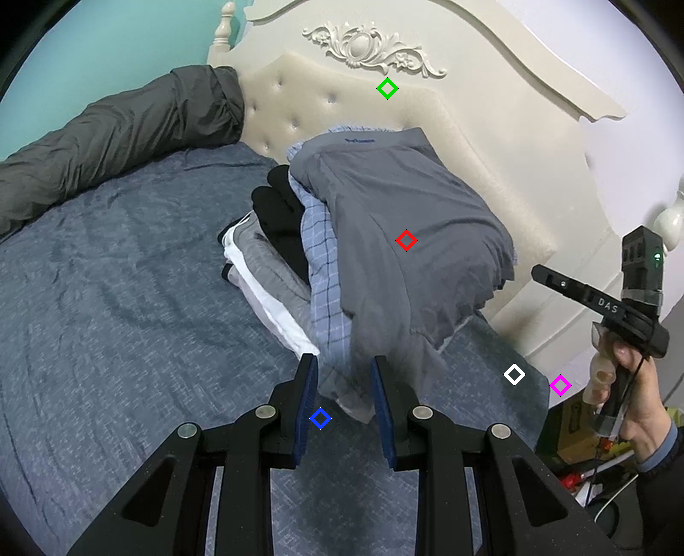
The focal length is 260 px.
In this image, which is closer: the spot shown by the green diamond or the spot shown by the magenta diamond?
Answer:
the spot shown by the green diamond
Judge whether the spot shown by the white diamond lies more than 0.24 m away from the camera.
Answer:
yes
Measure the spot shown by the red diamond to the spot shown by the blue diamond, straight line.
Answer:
0.249 m
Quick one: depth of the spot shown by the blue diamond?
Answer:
0.313 m
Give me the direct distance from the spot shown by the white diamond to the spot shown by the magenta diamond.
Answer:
0.310 m
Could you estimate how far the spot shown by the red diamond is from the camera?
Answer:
0.182 m
